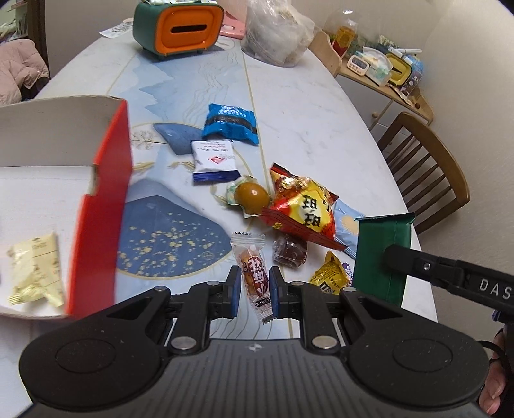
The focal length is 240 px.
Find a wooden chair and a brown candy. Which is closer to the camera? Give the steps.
Wooden chair: at (427, 174), depth: about 79.2 cm
Brown candy: at (288, 252), depth: about 26.6 cm
Compare the depths: 26.6 < 79.2
Answer: brown candy
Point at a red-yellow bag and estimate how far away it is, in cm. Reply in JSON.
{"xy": [305, 206], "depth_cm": 26.1}
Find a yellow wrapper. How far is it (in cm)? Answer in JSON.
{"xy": [330, 276], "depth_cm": 25.7}
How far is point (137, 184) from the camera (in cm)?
27.7
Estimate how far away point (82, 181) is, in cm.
25.0
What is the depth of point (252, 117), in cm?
38.1
